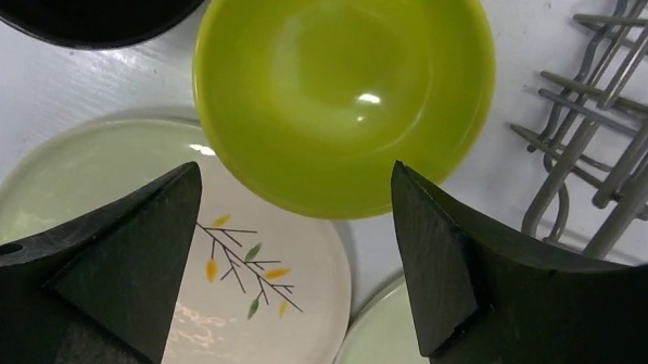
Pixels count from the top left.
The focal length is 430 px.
Reading the photo left to right like a line of English text, do you come to the dish rack located at column 584, row 108 before or after the photo's centre?
after
After a vertical flip of this frame, where would the dish rack located at column 584, row 108 appear: left or right?
right
